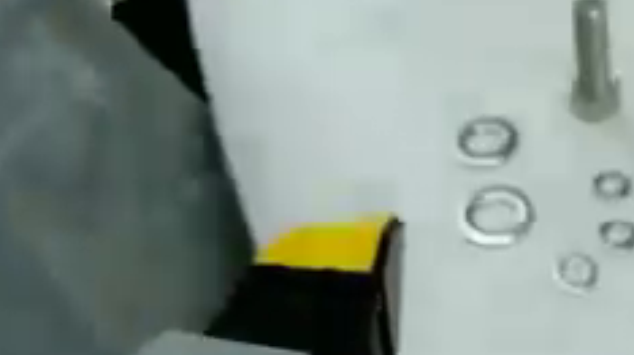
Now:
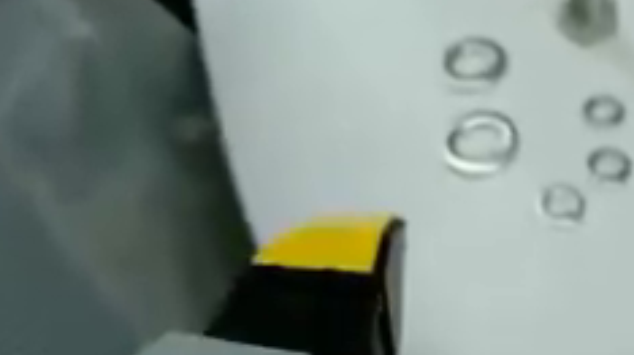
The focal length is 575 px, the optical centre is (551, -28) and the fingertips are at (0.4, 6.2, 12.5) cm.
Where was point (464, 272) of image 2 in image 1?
[483, 335]
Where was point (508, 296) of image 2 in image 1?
out of view
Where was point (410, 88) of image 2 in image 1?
[424, 162]
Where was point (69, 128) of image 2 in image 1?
[78, 185]
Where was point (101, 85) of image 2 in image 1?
[112, 146]
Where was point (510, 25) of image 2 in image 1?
[520, 104]
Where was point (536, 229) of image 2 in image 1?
[551, 296]
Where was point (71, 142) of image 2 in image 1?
[80, 197]
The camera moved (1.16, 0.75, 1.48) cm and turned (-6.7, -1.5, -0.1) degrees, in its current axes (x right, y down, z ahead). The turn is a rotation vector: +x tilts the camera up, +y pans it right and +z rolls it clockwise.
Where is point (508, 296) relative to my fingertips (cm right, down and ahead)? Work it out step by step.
In image 1: out of view, so can't triangulate
Estimated depth: about 17.9 cm
Right of the camera: about -1.5 cm
Down from the camera: about 11.4 cm
From the fingertips = (right, down, depth) - fingertips = (-1.5, 11.4, 17.9) - (0.4, 6.2, 12.5) = (-1.9, 5.2, 5.4) cm
Between the fingers? no
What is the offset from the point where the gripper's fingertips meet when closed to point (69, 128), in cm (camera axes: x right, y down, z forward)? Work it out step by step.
In image 1: (78, 185)
Lens distortion: too large to triangulate
Estimated depth: about 18.5 cm
Right of the camera: about -22.0 cm
Down from the camera: about 7.1 cm
From the fingertips = (right, down, depth) - fingertips = (-22.0, 7.1, 18.5) - (0.4, 6.2, 12.5) = (-22.4, 0.9, 6.0) cm
Between the fingers? no
